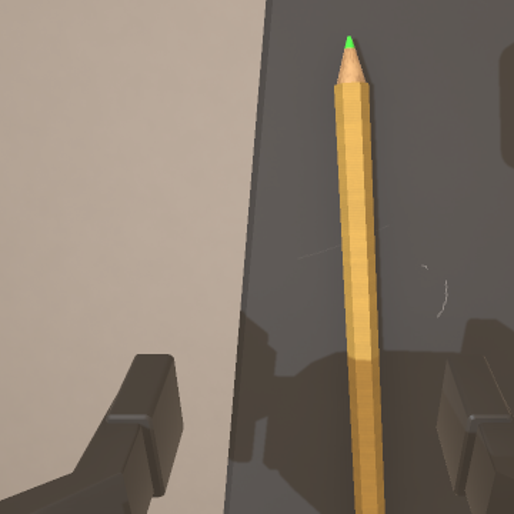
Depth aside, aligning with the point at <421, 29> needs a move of 3 centimetres to the right and 7 centimetres up.
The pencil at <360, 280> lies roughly 3 centimetres from the fingertips.
